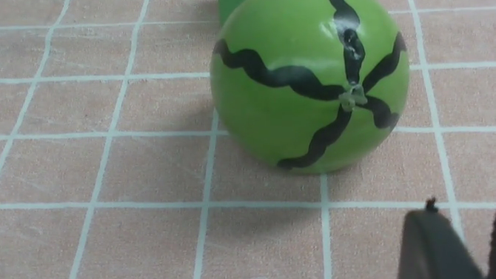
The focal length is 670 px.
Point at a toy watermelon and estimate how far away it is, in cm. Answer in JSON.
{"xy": [310, 52], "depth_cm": 23.5}
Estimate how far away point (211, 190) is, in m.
0.281
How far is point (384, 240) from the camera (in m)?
0.254
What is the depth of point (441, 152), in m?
0.280
